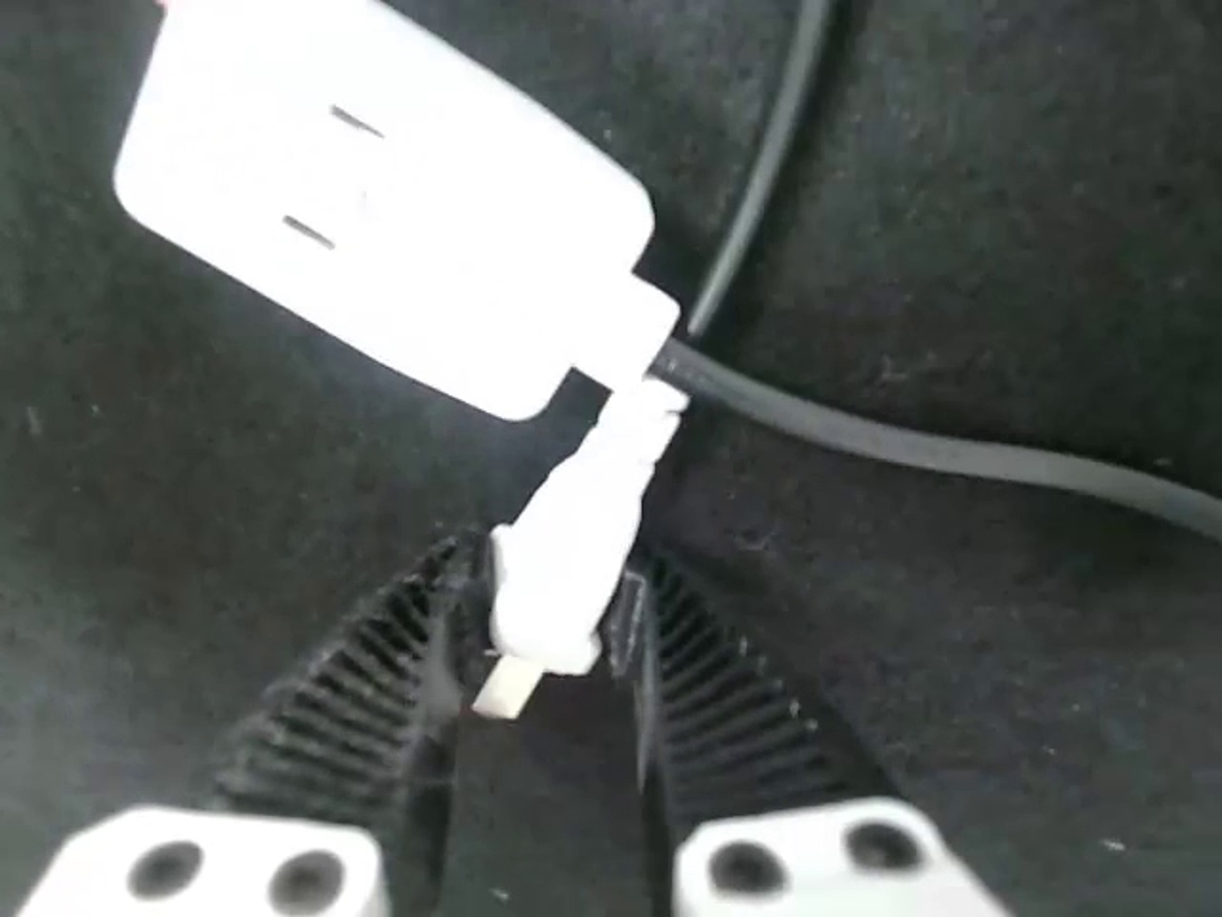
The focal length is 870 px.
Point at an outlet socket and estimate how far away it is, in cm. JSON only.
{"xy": [384, 218], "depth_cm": 8.8}
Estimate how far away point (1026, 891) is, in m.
0.143
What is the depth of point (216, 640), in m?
0.135
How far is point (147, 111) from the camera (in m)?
0.084
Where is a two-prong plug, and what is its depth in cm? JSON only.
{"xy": [575, 537], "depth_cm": 11.1}
